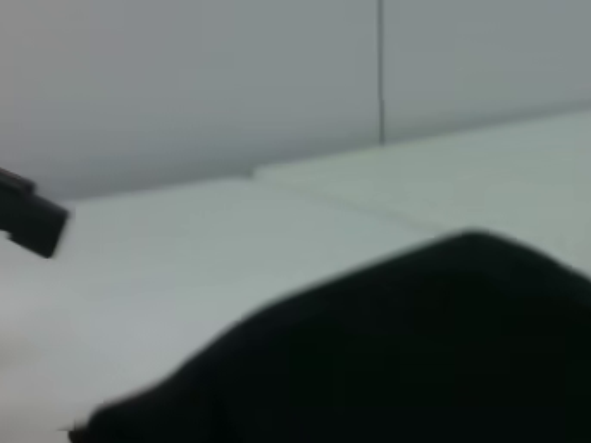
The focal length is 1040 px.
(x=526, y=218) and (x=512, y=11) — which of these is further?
(x=512, y=11)

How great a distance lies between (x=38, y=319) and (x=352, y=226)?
24.0 centimetres

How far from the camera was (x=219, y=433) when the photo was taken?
1.336 feet

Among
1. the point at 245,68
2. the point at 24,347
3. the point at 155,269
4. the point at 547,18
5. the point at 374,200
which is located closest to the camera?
the point at 24,347

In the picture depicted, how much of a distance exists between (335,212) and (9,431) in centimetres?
36.9

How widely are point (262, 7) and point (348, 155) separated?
0.156 m

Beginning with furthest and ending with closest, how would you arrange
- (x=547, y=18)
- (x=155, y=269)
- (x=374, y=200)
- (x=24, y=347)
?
1. (x=547, y=18)
2. (x=374, y=200)
3. (x=155, y=269)
4. (x=24, y=347)

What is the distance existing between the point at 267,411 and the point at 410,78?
66.9 centimetres

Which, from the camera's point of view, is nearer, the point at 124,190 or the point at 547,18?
the point at 124,190

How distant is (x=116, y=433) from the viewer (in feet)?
1.347

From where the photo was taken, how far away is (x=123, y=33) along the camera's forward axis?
88.2 centimetres

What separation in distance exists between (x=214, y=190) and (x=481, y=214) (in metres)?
0.224

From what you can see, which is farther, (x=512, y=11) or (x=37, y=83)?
(x=512, y=11)

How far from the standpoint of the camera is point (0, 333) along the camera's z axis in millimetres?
544

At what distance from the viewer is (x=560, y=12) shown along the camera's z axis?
3.679 feet

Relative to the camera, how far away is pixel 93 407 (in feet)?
1.480

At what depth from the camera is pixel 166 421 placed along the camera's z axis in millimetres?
420

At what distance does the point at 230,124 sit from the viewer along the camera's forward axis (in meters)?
0.950

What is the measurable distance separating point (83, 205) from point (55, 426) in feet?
1.282

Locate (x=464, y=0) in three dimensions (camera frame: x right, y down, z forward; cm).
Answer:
(17.2, -22.6, 105.2)

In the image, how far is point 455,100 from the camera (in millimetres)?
1077

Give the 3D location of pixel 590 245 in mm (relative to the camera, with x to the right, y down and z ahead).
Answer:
(187, 15, 655)

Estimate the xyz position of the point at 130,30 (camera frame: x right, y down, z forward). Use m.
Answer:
(-0.138, -0.161, 0.884)
